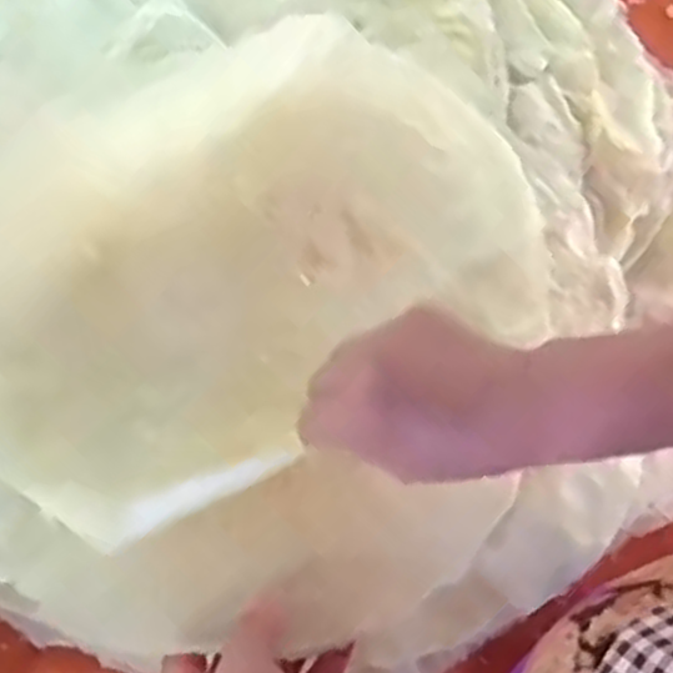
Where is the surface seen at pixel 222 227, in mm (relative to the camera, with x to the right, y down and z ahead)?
(-70, -67, 584)

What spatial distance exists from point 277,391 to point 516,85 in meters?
0.292

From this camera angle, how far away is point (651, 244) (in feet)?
2.116

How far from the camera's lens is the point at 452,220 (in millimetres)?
606

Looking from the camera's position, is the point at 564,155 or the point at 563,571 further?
the point at 564,155

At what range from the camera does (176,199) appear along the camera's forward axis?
1.929 feet

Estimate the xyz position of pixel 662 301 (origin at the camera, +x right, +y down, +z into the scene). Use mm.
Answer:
(215, -22, 631)

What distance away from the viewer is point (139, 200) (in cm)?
58.6

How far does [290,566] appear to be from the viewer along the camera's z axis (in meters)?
0.492

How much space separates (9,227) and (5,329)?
68 mm

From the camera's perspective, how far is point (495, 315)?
58.1 centimetres

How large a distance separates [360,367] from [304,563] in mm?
125

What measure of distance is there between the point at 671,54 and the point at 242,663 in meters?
0.576

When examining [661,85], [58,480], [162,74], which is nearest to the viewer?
[58,480]

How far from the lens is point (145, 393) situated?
21.31 inches

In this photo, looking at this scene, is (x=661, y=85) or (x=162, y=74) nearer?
(x=162, y=74)

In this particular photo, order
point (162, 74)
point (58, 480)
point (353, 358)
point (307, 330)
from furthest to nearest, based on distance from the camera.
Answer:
point (162, 74)
point (307, 330)
point (58, 480)
point (353, 358)

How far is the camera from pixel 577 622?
40.4cm

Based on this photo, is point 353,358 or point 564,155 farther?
point 564,155

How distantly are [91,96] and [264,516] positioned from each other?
11.85 inches

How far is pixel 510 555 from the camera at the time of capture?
0.525 m

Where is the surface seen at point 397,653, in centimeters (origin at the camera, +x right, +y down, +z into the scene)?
(3.3, 17.1, 49.8)

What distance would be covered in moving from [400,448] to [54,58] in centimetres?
38.2
